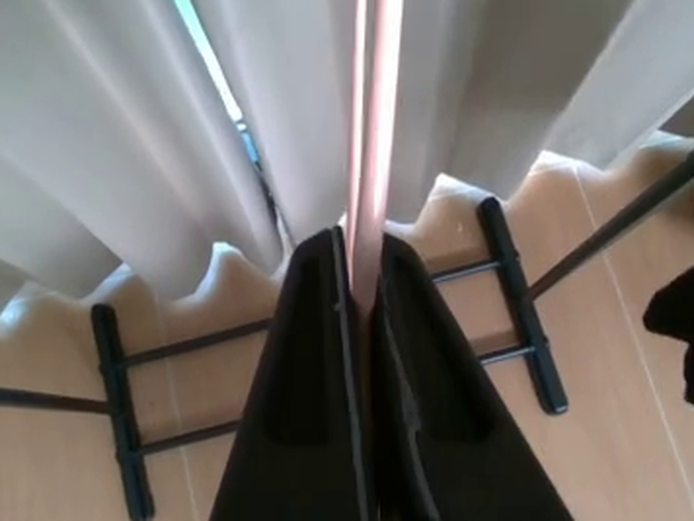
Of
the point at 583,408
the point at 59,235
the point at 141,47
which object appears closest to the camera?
the point at 141,47

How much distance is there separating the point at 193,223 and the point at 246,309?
0.742 feet

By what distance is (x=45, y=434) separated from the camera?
1116mm

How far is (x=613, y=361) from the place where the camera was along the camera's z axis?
3.638 feet

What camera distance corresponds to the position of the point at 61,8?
0.495 meters

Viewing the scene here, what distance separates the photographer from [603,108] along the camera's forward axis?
988mm

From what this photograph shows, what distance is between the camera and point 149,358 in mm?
1132

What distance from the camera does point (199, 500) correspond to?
3.514 feet

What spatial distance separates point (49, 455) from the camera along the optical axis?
1.104 metres

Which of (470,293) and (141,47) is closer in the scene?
(141,47)

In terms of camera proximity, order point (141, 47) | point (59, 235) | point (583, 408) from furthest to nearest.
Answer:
point (583, 408) > point (59, 235) > point (141, 47)

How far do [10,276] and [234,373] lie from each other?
0.431m

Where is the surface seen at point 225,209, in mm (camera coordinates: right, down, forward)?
(-186, -77, 956)

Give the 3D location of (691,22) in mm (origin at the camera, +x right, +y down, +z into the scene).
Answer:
(396, -275, 762)

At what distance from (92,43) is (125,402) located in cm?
73.8

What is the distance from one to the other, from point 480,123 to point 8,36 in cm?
64.7

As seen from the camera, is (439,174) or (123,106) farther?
(439,174)

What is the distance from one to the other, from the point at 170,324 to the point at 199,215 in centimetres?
27.5

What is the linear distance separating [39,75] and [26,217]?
12.42 inches

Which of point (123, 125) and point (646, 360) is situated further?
point (646, 360)

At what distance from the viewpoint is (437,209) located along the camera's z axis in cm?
119.0

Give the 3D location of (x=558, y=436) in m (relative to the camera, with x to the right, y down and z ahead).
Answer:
(0.353, 0.295, 1.077)

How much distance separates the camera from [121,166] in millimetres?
744
